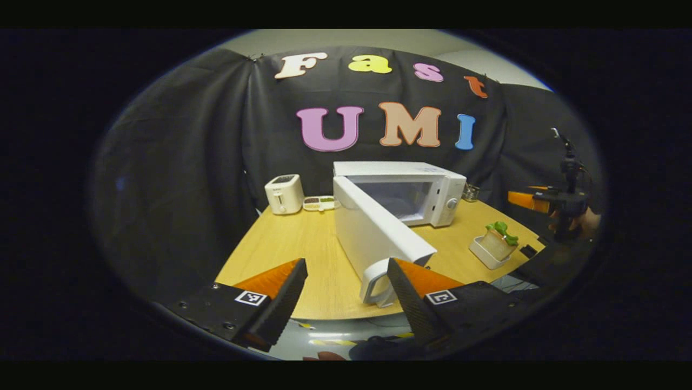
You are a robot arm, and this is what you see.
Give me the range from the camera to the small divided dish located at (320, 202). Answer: 79.5 centimetres, roughly.
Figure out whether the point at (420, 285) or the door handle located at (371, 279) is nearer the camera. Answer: The point at (420, 285).
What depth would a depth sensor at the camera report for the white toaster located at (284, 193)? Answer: 64.3 centimetres from the camera.
